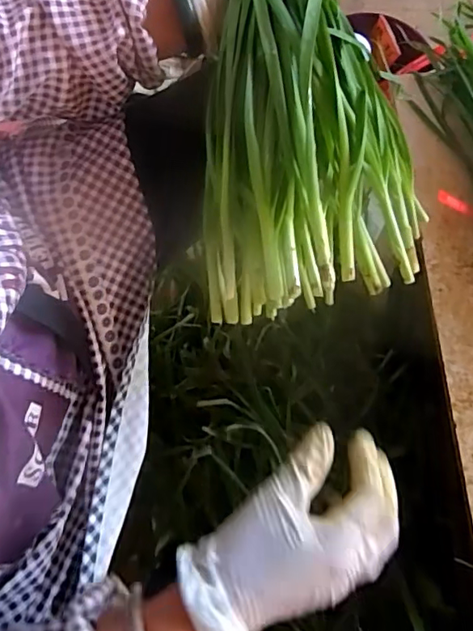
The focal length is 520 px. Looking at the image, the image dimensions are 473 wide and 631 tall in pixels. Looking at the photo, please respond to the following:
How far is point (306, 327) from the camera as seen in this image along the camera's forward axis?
786 millimetres

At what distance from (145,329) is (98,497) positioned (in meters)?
0.13

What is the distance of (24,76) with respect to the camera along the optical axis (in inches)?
14.61

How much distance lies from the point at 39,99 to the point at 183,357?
0.48 metres

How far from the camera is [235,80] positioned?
0.36 m

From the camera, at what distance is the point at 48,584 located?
468 mm

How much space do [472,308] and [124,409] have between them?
1.270ft

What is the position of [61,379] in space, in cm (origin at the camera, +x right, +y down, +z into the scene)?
(-12.6, 3.8, 39.6)

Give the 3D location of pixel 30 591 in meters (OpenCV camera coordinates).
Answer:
(-0.152, 0.189, 0.444)

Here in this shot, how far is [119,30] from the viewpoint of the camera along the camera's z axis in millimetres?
358

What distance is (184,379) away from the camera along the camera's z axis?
796 millimetres

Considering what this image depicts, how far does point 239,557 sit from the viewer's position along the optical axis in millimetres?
354

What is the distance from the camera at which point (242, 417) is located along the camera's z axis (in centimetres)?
72.0

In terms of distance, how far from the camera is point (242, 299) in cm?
38.7

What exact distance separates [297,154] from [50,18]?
0.716 feet

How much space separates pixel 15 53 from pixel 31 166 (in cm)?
10.4

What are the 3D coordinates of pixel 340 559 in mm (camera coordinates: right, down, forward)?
(59, 131, 352)

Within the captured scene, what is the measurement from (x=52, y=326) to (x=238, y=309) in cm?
13.8
